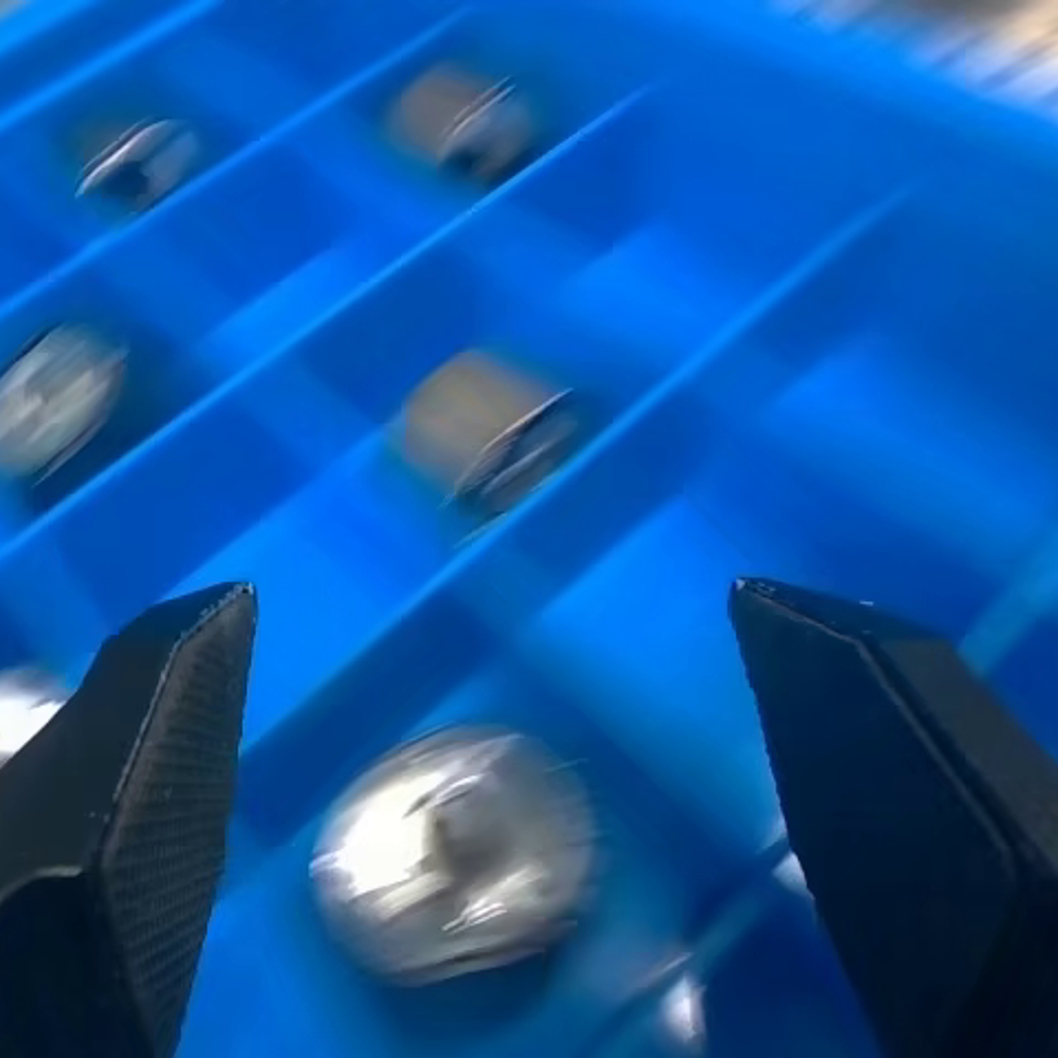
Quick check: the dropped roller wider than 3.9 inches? No.
